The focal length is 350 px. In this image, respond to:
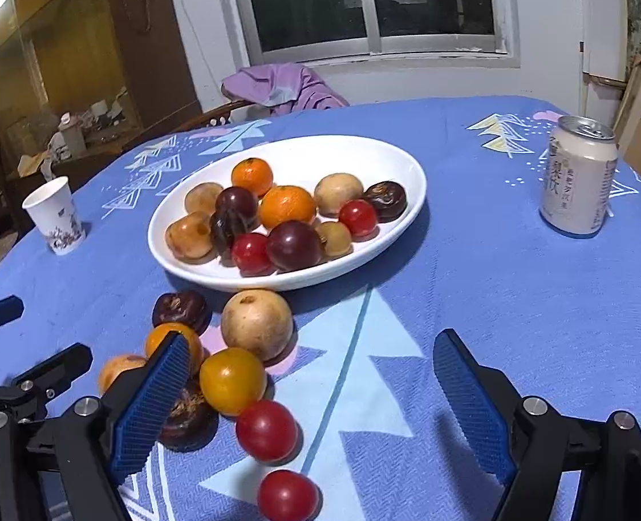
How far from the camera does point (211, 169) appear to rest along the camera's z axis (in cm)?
38.6

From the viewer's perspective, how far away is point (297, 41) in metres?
1.34

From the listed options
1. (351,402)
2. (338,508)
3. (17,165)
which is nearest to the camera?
(338,508)

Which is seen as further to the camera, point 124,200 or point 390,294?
point 124,200

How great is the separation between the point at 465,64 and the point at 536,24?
0.36 metres

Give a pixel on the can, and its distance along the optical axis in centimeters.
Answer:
(577,182), 21.8 centimeters

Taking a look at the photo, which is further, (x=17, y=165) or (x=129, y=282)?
(x=17, y=165)

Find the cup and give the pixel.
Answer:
(55, 217)

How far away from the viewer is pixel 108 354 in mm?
231

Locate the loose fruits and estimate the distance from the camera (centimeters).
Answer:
(257, 323), 19.8 centimeters

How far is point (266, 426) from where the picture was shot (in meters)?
0.15

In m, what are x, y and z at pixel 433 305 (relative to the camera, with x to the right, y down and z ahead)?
(0.075, 0.030, 0.226)

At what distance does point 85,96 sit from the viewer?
1.22 metres

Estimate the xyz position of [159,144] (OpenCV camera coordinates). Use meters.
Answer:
(-0.336, -0.238, 0.649)

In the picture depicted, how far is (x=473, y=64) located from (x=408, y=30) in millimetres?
306

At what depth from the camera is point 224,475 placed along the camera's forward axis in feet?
0.51

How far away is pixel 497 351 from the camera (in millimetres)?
187

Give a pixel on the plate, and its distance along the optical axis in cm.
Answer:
[402, 171], 32.6 cm

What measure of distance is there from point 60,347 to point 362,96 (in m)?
1.37

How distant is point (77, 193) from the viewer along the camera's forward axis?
0.53 metres

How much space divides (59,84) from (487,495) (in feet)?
6.28
